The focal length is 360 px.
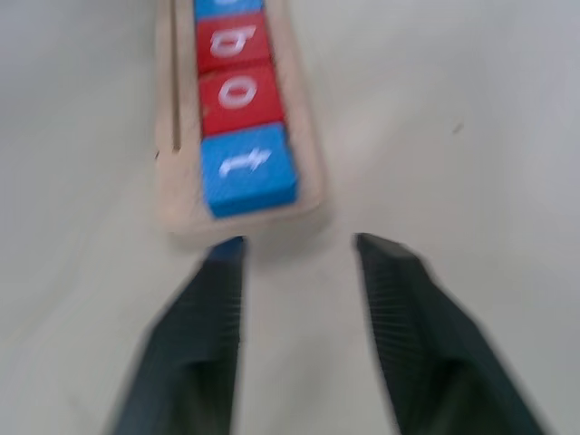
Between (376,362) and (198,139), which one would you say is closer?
(376,362)

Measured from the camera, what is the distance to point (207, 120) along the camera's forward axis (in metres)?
0.142

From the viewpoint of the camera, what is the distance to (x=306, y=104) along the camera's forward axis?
0.156 meters

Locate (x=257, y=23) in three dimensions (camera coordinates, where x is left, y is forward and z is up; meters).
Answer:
(0.013, 0.162, 0.089)

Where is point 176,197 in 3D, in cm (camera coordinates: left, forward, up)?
(4.2, 13.9, 0.8)

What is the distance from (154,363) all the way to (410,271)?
52 millimetres

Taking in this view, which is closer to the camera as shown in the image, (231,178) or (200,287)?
(200,287)

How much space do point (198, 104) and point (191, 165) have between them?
2.9cm

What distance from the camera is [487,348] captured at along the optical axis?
2.47 inches

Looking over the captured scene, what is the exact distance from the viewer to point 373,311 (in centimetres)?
8.7

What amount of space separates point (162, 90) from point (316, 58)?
0.241ft

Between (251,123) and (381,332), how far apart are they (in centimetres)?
9.2

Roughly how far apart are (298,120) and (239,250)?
0.080 m

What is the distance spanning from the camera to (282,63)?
0.523 ft

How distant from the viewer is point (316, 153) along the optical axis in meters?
0.146

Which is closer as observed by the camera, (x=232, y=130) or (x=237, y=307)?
(x=237, y=307)

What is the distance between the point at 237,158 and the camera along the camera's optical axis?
129 mm

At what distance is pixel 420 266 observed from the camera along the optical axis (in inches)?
2.97

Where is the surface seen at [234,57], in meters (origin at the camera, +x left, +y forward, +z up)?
(0.022, 0.154, 0.069)

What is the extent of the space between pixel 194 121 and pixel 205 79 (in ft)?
0.065

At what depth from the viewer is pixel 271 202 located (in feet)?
0.424
